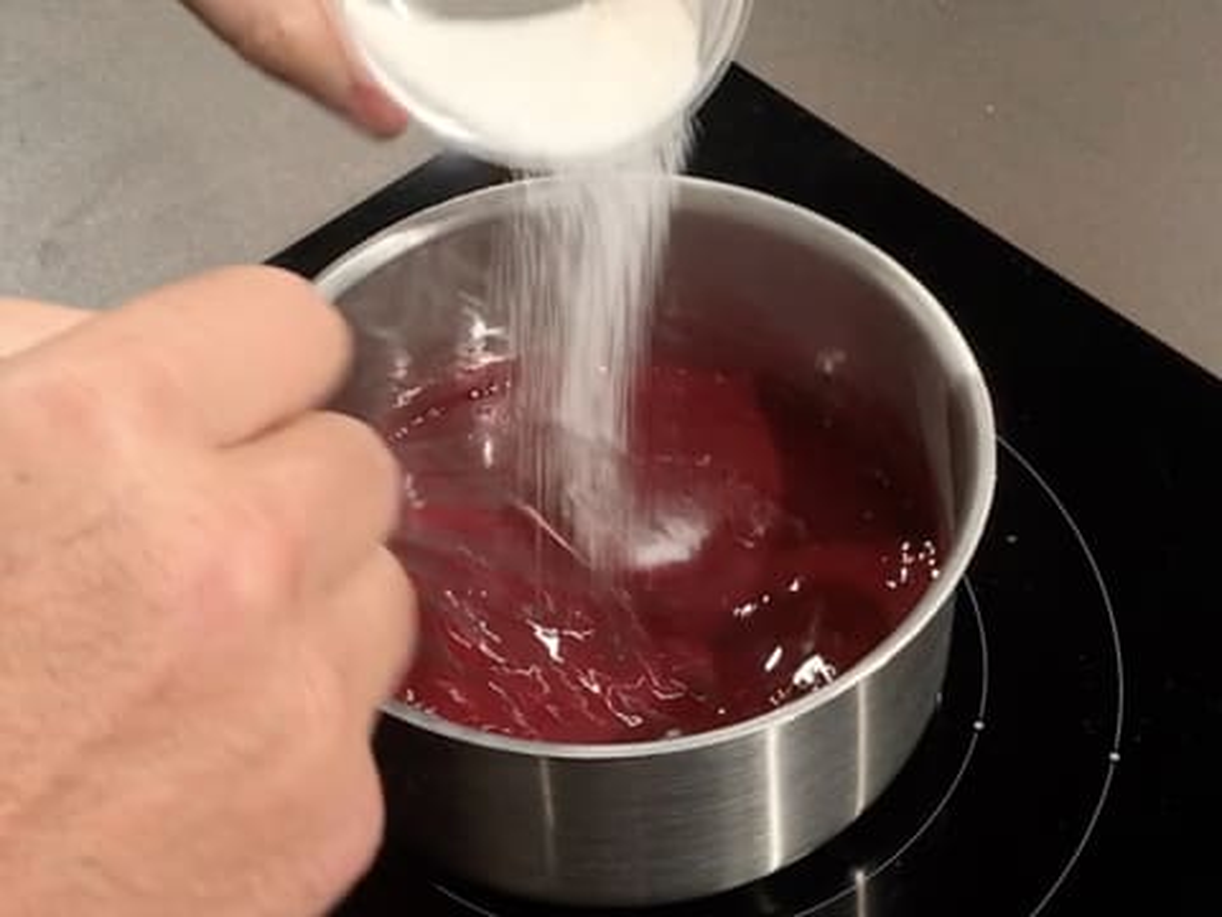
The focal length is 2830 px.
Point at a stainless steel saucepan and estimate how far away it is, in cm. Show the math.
Position in the image: (742, 765)
Edges: (635, 902), (737, 189)
Size in pixels = √((737 − 635)² + (902 − 189)²) = 720 px
Real size ≈ 16.3 cm
Distance = focal length × real size ÷ size in pixels = 2830 × 16.3 ÷ 720 = 64.1 cm
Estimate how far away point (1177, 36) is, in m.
0.830
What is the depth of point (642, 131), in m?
0.655
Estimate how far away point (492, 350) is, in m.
0.765
